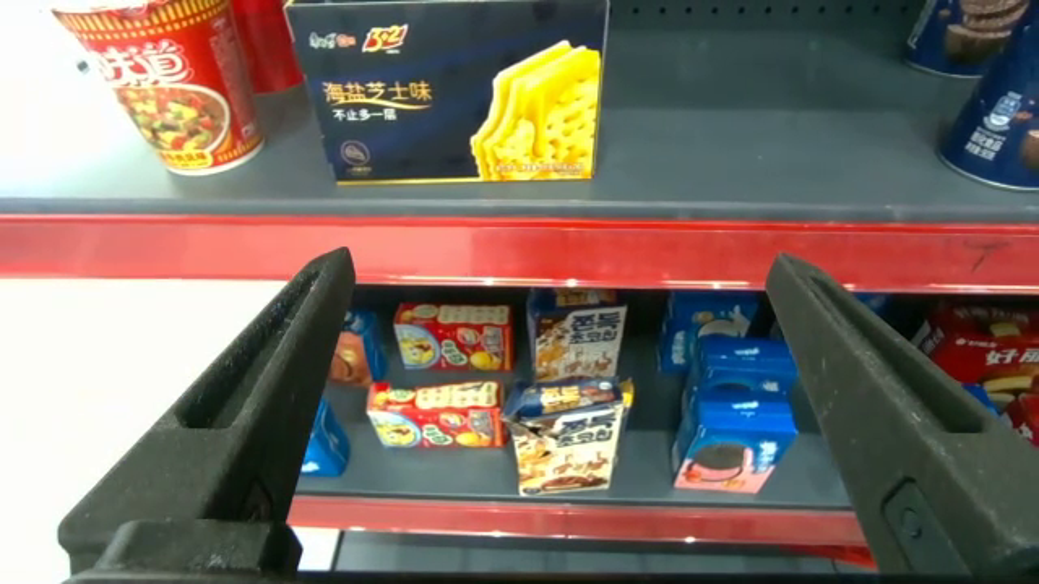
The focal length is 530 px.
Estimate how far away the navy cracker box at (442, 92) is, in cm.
28.7
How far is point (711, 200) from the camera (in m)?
0.311
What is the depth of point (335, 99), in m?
0.290
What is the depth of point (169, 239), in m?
0.338
